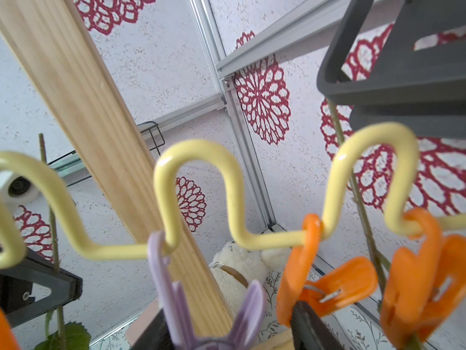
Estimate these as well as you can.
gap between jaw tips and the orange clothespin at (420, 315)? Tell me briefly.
The straight-line distance between the gripper tips and the orange clothespin at (420, 315) is 7.7cm.
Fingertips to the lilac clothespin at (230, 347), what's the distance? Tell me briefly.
From the end effector fingertips to the lilac clothespin at (230, 347) it is 1.5cm.
